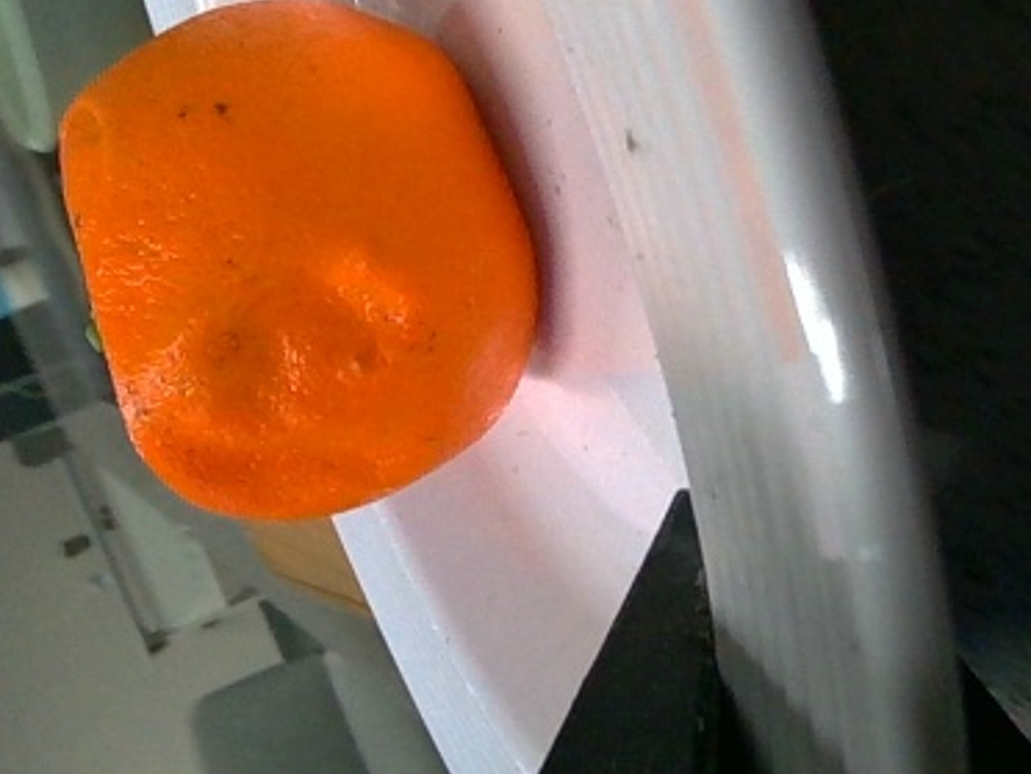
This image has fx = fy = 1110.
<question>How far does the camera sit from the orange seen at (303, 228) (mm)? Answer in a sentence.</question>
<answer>The orange seen at (303, 228) appears at a camera distance of 133 millimeters.</answer>
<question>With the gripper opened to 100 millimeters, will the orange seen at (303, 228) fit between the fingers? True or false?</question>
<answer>true</answer>
